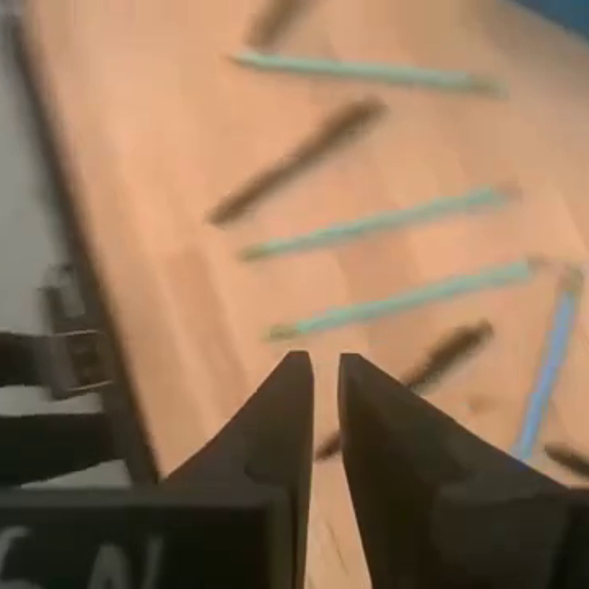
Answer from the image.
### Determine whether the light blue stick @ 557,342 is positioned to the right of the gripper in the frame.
yep

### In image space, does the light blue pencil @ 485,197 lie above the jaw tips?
Yep.

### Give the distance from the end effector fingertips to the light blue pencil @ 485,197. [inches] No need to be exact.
Distance is 10 inches.

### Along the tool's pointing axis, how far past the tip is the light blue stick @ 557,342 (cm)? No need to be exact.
Roughly 19 centimeters ahead of the tips.

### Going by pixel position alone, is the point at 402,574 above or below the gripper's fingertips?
The point at 402,574 appears below the gripper's fingertips in the image.

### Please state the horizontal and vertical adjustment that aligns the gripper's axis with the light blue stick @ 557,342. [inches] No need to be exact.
Shift 6 inches to the right and 3 inches down.

